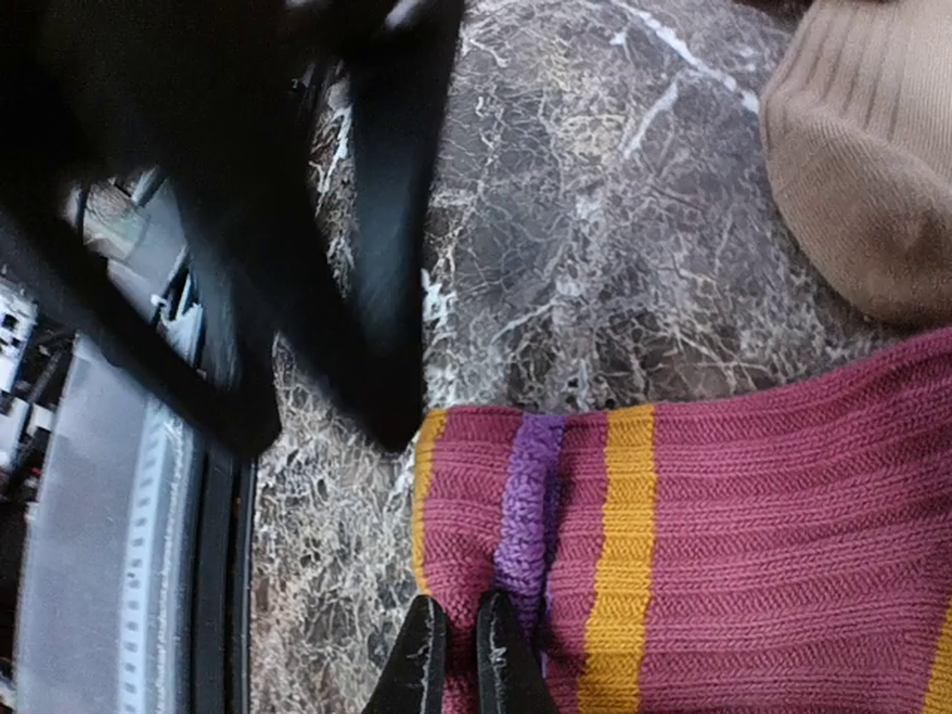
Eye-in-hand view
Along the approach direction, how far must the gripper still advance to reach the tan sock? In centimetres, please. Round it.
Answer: 5
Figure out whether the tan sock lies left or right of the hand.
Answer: right
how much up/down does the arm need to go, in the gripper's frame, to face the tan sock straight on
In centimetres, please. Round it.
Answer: up: 11
